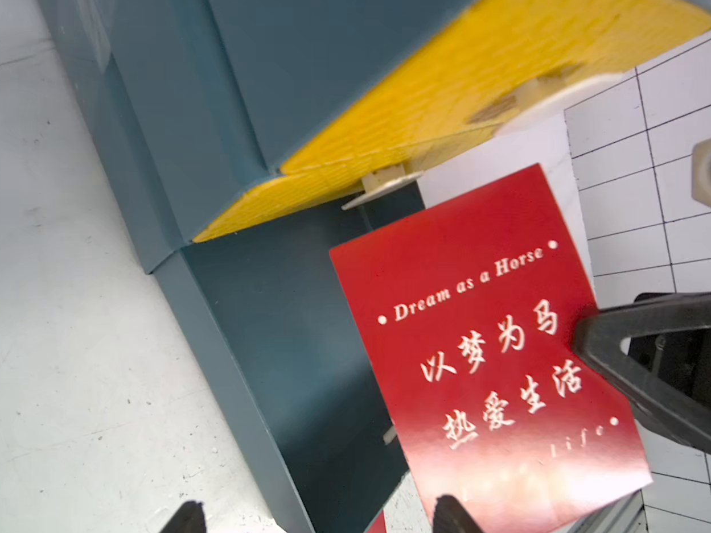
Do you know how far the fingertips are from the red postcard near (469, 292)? 10.2 cm
